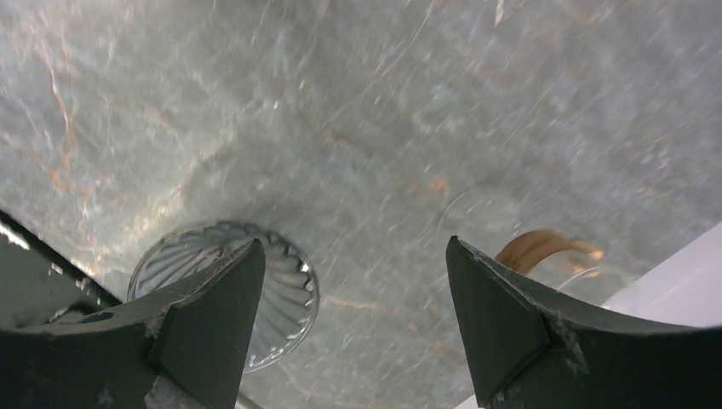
- Compare the depth of the spot at 188,123 and the spot at 283,306; which is closer to the camera?
- The spot at 188,123
- Can you tell how far the spot at 369,109 is from the camera?
- 0.283m
- please estimate depth for the spot at 281,290
- 0.322m
- Next, the distance between the spot at 369,109 and the spot at 281,290.
- 0.170m
- is the spot at 71,43 closer than 0.14m to the camera
Reply YES or NO.
- NO
- Measure the spot at 283,306 to the spot at 35,198, straight line.
- 0.198m
- How far is the spot at 35,198 from where the picture was taken?
- 0.252m
